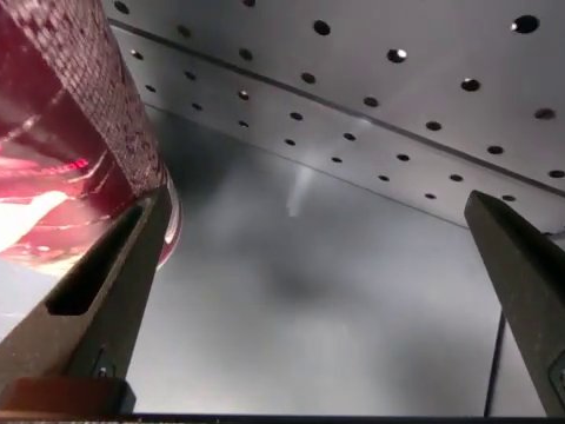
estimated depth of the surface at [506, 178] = 15.6 centimetres
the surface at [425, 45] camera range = 11.3 centimetres
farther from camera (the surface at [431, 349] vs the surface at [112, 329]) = the surface at [431, 349]
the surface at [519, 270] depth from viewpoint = 9.3 centimetres
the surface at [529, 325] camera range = 9.0 centimetres
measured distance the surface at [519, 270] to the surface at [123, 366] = 9.8 centimetres
